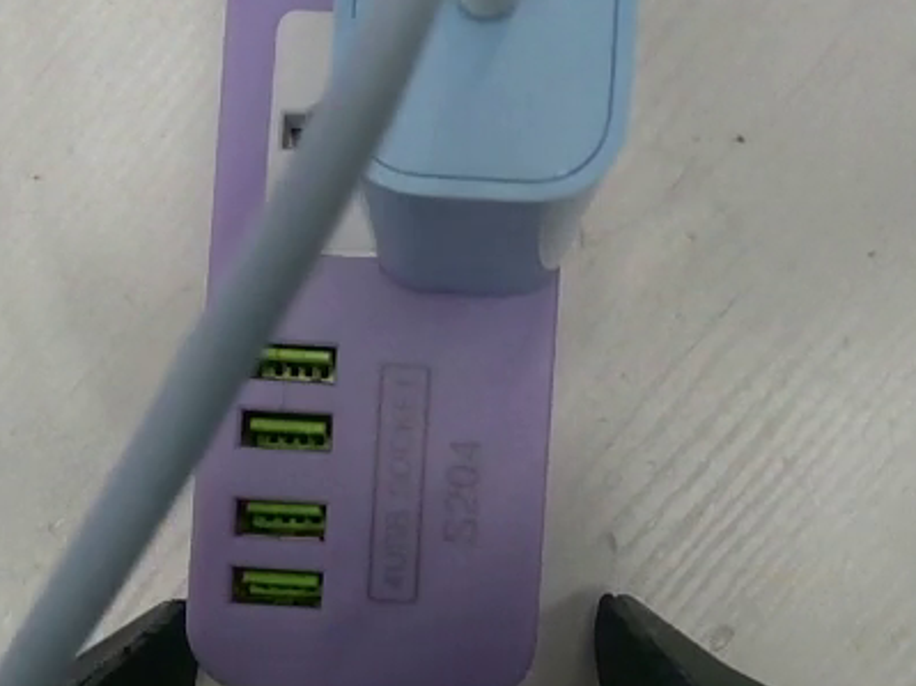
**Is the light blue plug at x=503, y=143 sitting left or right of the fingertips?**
To center on the light blue plug at x=503, y=143, the arm must translate right.

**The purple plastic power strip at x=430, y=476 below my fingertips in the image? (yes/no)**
No.

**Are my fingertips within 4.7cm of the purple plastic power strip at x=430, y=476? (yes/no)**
Yes

